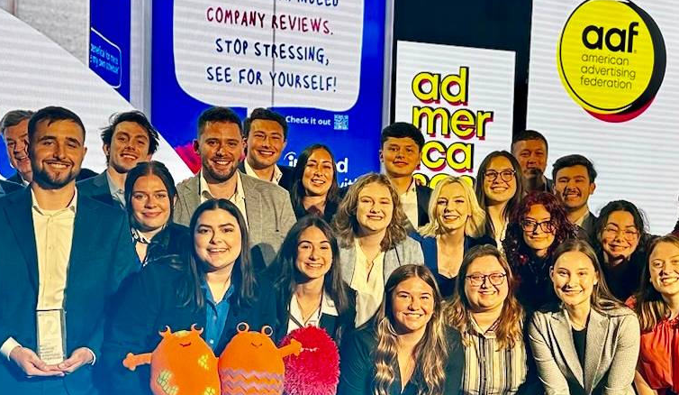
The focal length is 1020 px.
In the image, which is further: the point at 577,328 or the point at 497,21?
the point at 497,21

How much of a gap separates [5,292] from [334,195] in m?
1.18

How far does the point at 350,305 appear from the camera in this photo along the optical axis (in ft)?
11.4

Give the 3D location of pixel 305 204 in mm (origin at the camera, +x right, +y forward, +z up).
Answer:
(-120, 3686, -25)

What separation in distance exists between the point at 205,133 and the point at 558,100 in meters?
2.33

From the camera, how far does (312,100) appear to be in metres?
4.31

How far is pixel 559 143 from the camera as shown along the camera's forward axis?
5.22 meters

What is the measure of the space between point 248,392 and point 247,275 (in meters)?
0.39

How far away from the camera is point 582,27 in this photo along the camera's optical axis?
17.1ft

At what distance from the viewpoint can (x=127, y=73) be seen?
4238 millimetres

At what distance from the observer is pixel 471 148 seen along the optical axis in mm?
5287

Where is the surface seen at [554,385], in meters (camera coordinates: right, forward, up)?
(0.74, 3.49, -0.65)

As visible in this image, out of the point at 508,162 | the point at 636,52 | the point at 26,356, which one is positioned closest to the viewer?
the point at 26,356

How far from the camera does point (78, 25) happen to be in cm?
366

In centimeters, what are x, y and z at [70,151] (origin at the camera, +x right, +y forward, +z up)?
(-85, 327, 14)

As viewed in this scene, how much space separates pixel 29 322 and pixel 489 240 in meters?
1.64

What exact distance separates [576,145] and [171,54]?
7.15 ft

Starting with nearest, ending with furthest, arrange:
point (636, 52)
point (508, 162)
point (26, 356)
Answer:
point (26, 356), point (508, 162), point (636, 52)

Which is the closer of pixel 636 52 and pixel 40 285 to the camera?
pixel 40 285

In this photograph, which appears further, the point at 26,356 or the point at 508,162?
the point at 508,162

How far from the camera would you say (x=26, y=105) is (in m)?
3.44

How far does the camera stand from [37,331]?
324 centimetres

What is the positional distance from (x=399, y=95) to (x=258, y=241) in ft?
6.15
